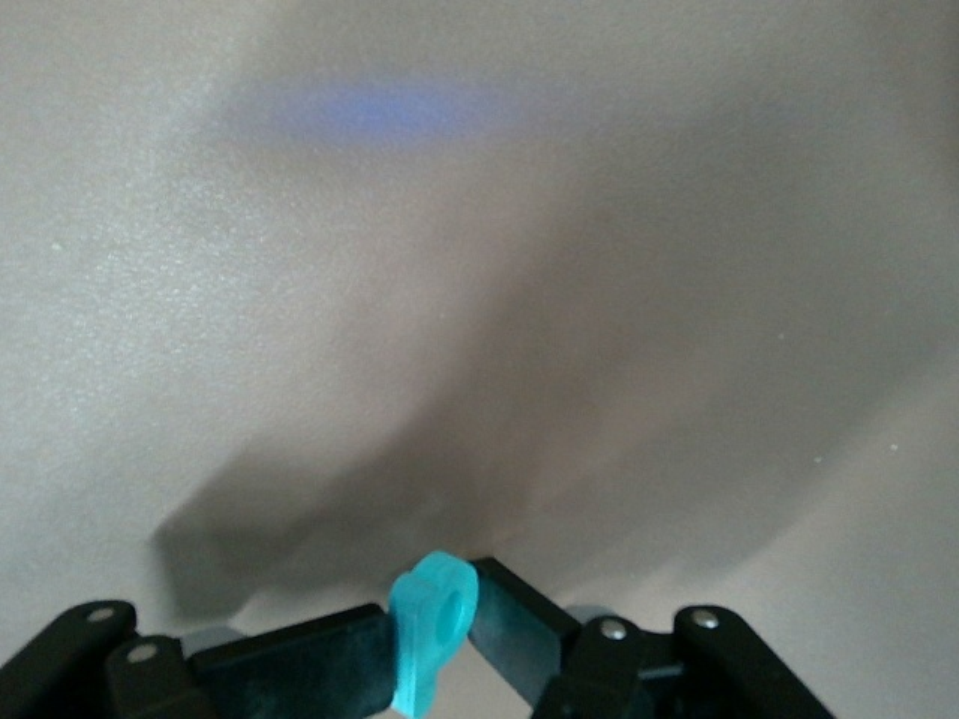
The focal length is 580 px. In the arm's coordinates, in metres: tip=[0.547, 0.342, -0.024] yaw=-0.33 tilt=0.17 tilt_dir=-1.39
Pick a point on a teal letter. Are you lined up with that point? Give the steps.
Teal letter: at (430, 620)
Where the gripper would land: (445, 572)
Error right in the picture: about -0.003 m
Error up in the picture: about 0.016 m, ignoring height (the point only appears below the landing spot because of the viewpoint)
Picture right, in the arm's axes = (cos(yaw), sin(yaw)) = (cos(-0.33), sin(-0.33)) = (0.946, -0.324)
Picture up, in the arm's axes = (-sin(yaw), cos(yaw)) = (0.324, 0.946)
Move = error right * picture right + error up * picture up = -0.003 * (0.946, -0.324) + 0.016 * (0.324, 0.946) = (0.002, 0.016) m
Target = tip + move = (0.547, 0.342) + (0.002, 0.016) = (0.549, 0.358) m
Length of the move = sqrt(0.002^2 + 0.016^2) = 0.016 m
Lined up (within 0.02 m)? 0.016 < 0.02, so yes
